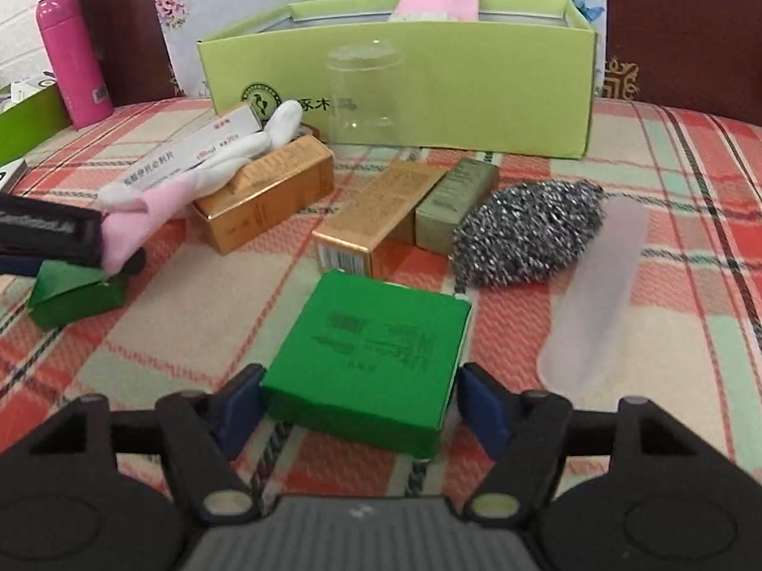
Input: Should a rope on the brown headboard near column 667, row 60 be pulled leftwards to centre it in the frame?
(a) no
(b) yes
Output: (b) yes
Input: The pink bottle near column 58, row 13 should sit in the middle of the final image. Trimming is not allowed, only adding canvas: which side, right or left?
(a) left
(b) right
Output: (a) left
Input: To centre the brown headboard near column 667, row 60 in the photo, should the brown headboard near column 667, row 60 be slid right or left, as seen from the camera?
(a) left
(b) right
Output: (a) left
